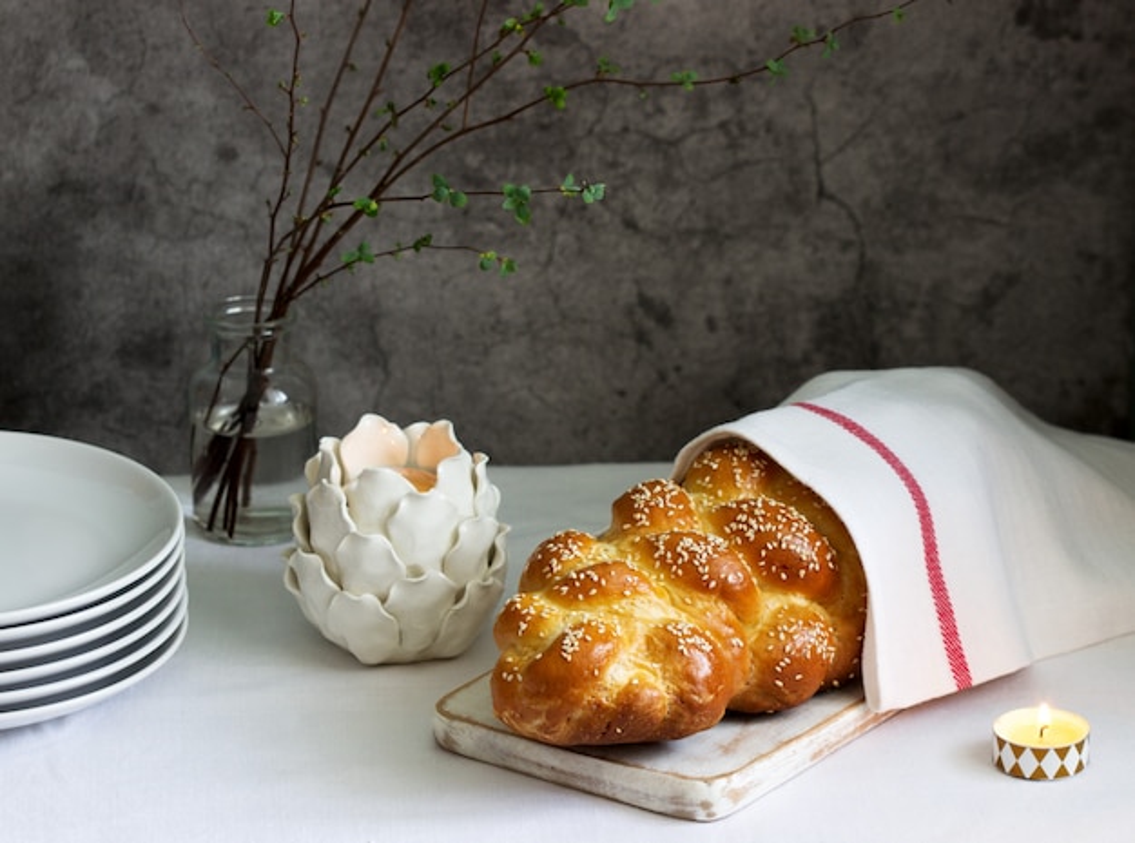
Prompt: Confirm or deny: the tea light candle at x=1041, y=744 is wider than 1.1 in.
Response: Yes

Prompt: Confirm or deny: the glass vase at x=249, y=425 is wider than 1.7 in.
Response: Yes

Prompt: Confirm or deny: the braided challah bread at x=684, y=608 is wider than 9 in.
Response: No

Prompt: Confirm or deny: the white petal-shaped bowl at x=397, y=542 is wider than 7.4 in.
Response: No

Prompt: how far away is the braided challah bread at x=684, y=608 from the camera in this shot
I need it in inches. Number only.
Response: 45

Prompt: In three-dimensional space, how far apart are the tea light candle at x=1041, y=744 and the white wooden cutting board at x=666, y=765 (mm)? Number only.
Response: 164

